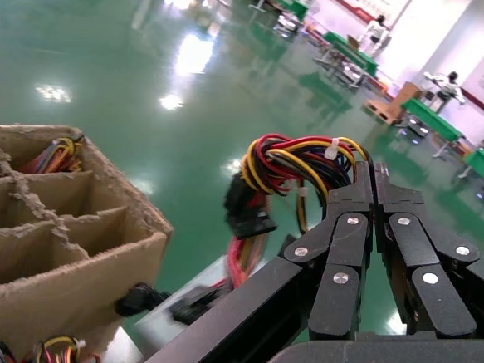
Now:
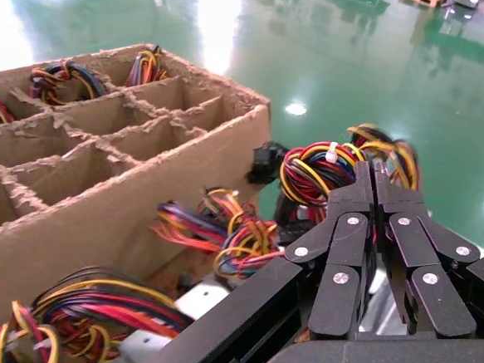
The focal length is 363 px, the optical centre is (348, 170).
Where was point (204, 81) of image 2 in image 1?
[115, 186]
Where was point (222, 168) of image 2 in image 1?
[86, 297]
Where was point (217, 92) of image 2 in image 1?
[124, 202]
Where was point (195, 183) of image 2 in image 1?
[44, 314]
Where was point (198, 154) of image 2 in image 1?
[62, 285]
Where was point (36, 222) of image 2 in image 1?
out of view
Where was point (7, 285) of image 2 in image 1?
out of view
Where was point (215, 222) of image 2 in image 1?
out of view
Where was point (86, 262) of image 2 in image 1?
out of view
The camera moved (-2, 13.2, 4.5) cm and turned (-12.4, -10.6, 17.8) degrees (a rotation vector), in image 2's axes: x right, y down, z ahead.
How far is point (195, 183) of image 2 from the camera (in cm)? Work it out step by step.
In image 1: (44, 314)
Lens distortion: small
Without the rotation = (44, 314) rotated by (12.4, 10.6, -17.8) degrees = (195, 280)
Shift in y = 280 - 183 = 97 px
Pixels from centre = 280 - 170 = 110 px
Depth = (focal length * move down - pixels from centre * move ahead) / shift = (363 * 13.2 - 110 * 4.5) / 97 = (4791.6 - 495) / 97 = 4296.6 / 97 = 44.3 cm
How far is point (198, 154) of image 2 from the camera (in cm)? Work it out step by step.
In image 1: (62, 285)
Lens distortion: small
Without the rotation = (62, 285) rotated by (12.4, 10.6, -17.8) degrees = (198, 255)
Shift in y = 255 - 154 = 101 px
Pixels from centre = 255 - 170 = 85 px
Depth = (focal length * move down - pixels from centre * move ahead) / shift = (363 * 13.2 - 85 * 4.5) / 101 = (4791.6 - 382.5) / 101 = 4409.1 / 101 = 43.7 cm
